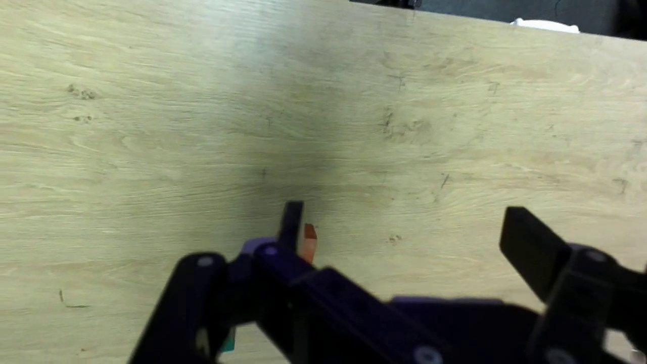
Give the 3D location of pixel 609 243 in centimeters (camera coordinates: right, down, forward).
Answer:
(46.8, 9.9, 61.2)

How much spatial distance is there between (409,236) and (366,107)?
199 mm

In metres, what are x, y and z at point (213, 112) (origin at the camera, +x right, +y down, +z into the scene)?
(-0.127, -0.081, 0.420)

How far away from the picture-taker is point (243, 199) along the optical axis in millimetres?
464

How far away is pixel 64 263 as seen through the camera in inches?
17.69

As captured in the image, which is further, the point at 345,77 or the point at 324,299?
the point at 345,77

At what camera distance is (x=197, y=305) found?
0.311ft

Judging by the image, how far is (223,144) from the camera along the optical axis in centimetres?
43.5

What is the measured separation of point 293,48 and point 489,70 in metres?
0.25

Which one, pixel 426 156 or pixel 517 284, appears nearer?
pixel 426 156

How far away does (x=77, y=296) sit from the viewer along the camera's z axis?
46.7 centimetres

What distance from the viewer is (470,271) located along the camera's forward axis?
22.68 inches

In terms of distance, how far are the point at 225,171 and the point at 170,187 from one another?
6.7 cm

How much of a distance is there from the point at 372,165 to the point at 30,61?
0.38 metres

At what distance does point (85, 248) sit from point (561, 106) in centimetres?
63.9

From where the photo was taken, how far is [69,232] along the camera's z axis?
0.44 meters

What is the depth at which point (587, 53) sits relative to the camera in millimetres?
483

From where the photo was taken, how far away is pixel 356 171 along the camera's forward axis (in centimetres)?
47.9

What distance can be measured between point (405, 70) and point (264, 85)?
169mm

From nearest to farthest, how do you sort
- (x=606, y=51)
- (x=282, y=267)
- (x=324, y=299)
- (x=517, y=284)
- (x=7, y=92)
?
(x=324, y=299)
(x=282, y=267)
(x=7, y=92)
(x=606, y=51)
(x=517, y=284)

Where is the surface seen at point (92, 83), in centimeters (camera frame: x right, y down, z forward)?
(-24.3, -10.5, 38.7)

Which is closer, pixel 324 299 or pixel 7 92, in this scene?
pixel 324 299

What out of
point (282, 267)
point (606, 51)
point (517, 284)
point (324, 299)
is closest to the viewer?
point (324, 299)
